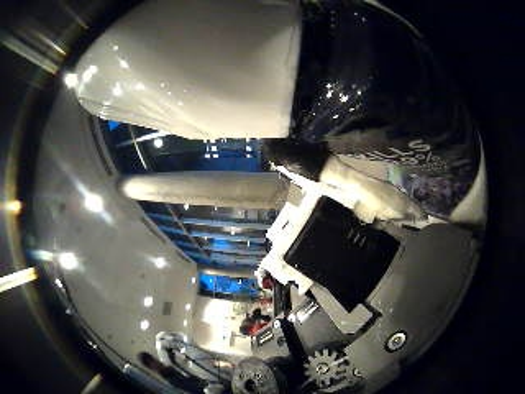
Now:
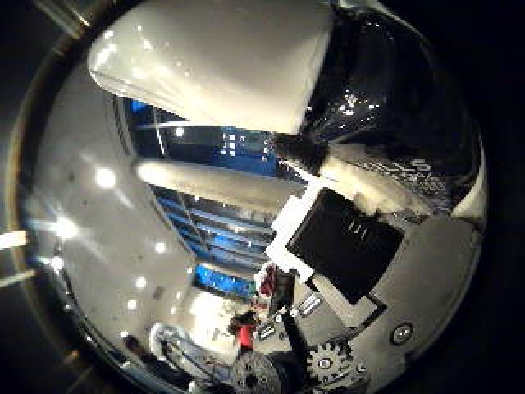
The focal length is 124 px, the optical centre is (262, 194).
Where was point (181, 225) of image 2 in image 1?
[176, 237]
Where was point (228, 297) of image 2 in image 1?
[237, 300]
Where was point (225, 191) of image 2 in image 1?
[214, 194]
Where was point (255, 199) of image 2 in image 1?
[242, 197]
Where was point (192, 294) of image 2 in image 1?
[201, 303]
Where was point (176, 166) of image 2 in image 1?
[160, 178]
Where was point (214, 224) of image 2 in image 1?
[208, 229]
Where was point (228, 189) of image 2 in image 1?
[218, 192]
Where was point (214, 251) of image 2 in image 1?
[214, 257]
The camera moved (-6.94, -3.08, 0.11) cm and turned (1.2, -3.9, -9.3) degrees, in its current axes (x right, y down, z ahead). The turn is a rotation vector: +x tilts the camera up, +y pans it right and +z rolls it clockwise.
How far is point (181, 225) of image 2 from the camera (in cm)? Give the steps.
In image 1: (176, 237)
Lens distortion: too large to triangulate
Depth by eye ≈ 444.9 cm
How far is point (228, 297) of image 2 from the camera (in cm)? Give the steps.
In image 1: (237, 300)
Lens distortion: too large to triangulate
Depth by eye ≈ 476.2 cm
